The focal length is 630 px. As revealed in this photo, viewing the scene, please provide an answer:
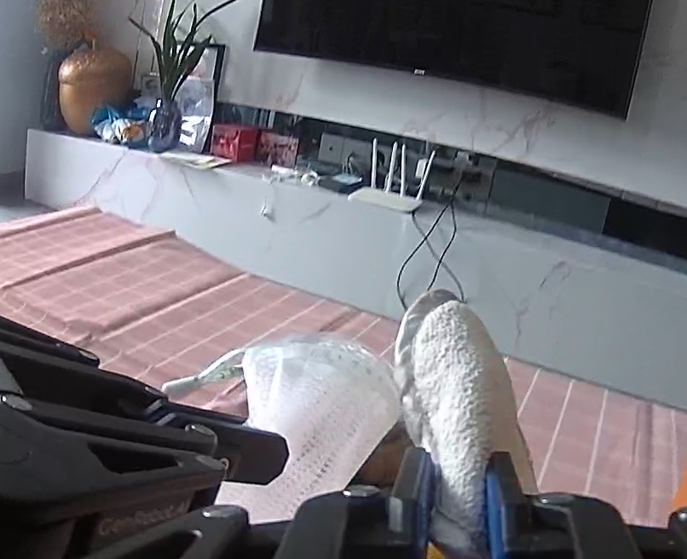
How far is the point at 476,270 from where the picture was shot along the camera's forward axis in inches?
66.41

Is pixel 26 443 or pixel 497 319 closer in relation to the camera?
pixel 26 443

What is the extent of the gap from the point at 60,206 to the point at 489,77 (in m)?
1.76

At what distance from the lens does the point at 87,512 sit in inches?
4.17

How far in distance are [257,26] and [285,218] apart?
27.06 inches

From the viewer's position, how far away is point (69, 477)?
0.359 ft

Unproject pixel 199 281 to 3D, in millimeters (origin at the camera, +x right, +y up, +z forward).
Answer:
(-180, -1, 786)

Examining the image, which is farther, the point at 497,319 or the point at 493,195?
the point at 493,195

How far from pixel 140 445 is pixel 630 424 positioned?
0.55m

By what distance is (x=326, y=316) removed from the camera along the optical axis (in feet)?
2.40

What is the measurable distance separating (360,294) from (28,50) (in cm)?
191.4

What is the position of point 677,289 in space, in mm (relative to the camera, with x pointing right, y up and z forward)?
(859, -20, 1495)

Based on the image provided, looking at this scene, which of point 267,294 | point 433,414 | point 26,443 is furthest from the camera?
point 267,294

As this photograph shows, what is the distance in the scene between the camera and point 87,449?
12.5 centimetres

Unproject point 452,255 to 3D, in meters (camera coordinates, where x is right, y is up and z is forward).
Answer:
(0.292, 0.065, 1.711)

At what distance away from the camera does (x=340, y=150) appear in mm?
2090

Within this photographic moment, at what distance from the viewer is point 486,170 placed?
1.88 m

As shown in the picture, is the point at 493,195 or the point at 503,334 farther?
the point at 493,195

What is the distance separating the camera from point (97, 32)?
2.49 metres

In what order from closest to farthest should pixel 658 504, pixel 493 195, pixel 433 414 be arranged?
pixel 433 414 → pixel 658 504 → pixel 493 195

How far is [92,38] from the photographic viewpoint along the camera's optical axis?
2.44m

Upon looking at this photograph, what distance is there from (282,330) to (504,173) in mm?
1346

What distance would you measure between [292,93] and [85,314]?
1.65 m
